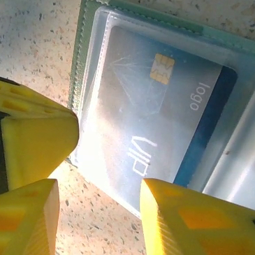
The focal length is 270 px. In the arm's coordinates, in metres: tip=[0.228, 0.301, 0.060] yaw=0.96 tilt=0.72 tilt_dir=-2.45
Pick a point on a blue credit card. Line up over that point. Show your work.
Blue credit card: pixel (164, 105)
Where the gripper would land: (157, 147)
Gap right in the picture ≈ 0.002 m
Gap up in the picture ≈ 0.021 m
Picture right, in the arm's axes = (cos(yaw), sin(yaw)) = (cos(0.96), sin(0.96)) = (0.574, 0.819)
Picture up, in the arm's axes = (-sin(yaw), cos(yaw)) = (-0.819, 0.574)
Move = gap right × picture right + gap up × picture up = 0.002 × (0.574, 0.819) + 0.021 × (-0.819, 0.574) = (-0.016, 0.014) m
Target = tip + move = (0.228, 0.301) + (-0.016, 0.014) = (0.212, 0.315) m
Distance to move = √((-0.016)² + 0.014²) = 0.021 m
Lined up already (within 0.02 m)? 0.021 ≥ 0.02, so no
